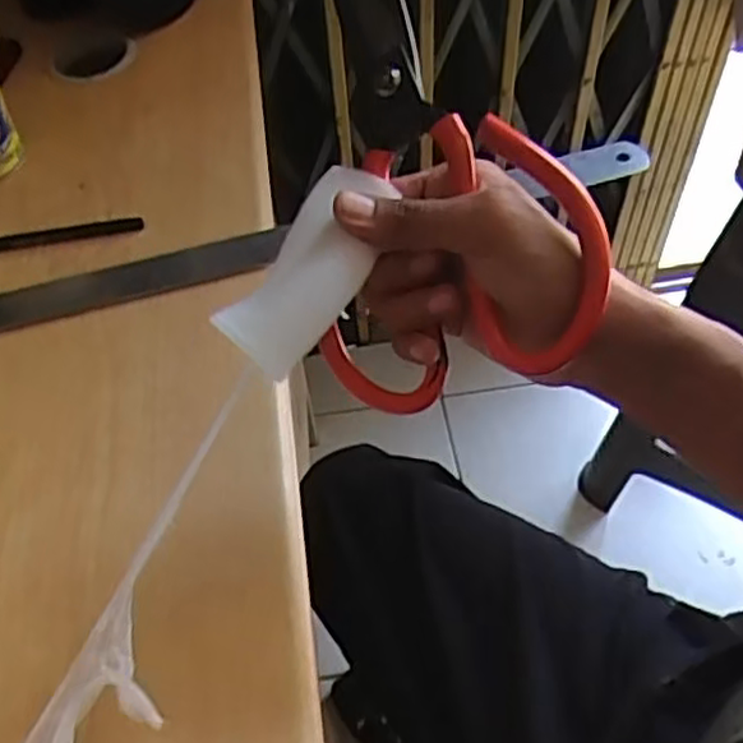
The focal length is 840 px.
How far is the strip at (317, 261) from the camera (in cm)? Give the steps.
Endpoints: (384, 179), (246, 355)
Real size ≈ 8.6 cm
Size in the image = √((384 − 246)² + (355 − 179)²) = 224 px
Depth = focal length × real size / size in the image = 840 × 8.6 / 224 = 32.2 cm
